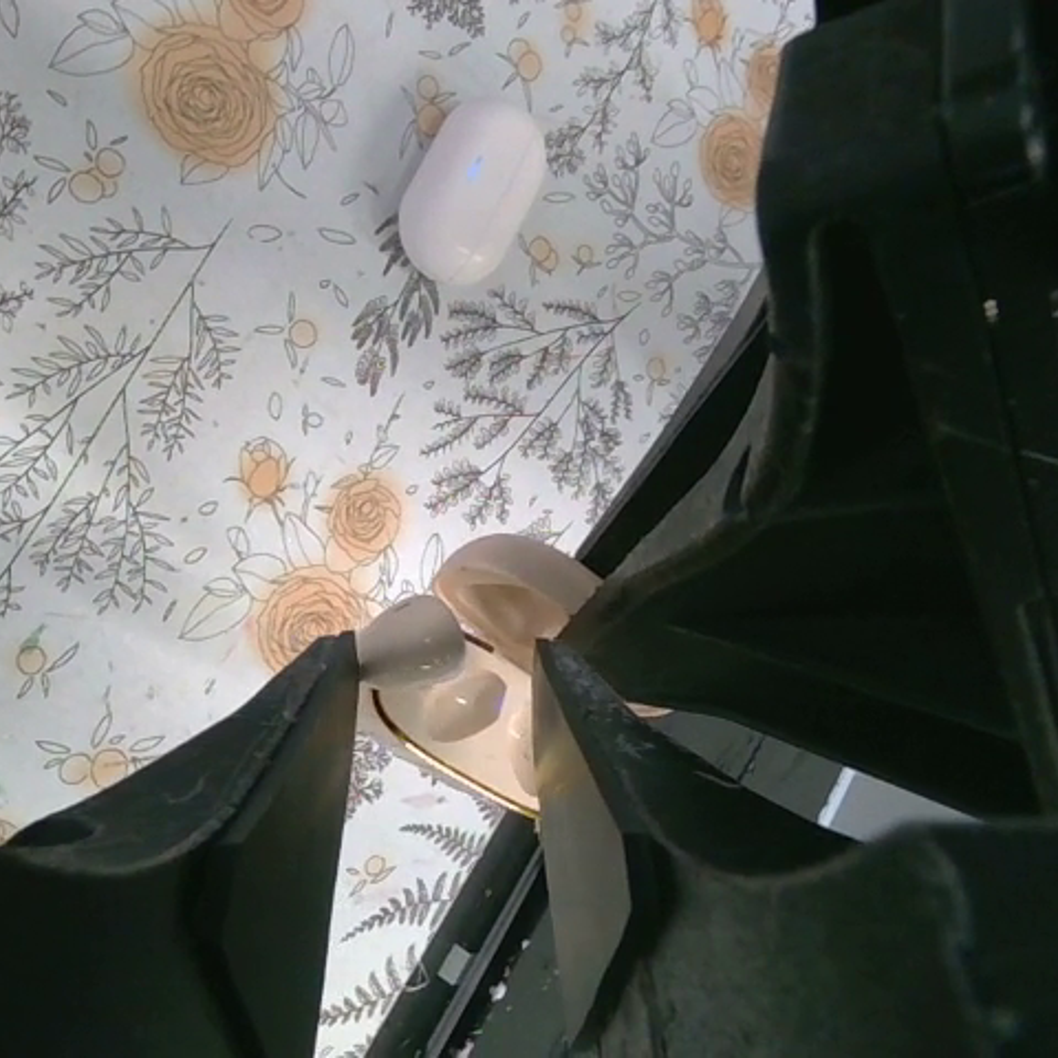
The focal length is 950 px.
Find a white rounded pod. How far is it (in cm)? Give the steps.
Location: (470, 188)
Edges: (427, 276), (516, 107)
Size in pixels = √((516 − 427)² + (276 − 107)²) = 191 px
True size ≈ 6.4 cm
Distance from the camera = focal length × true size / size in pixels = 950 × 6.4 / 191 = 31.8 cm
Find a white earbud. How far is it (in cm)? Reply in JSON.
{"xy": [413, 640], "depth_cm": 14.8}
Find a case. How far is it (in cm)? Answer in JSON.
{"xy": [519, 591], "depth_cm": 15.7}
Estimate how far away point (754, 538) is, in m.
0.101
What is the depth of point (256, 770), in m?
0.089
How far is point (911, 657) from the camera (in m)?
0.116
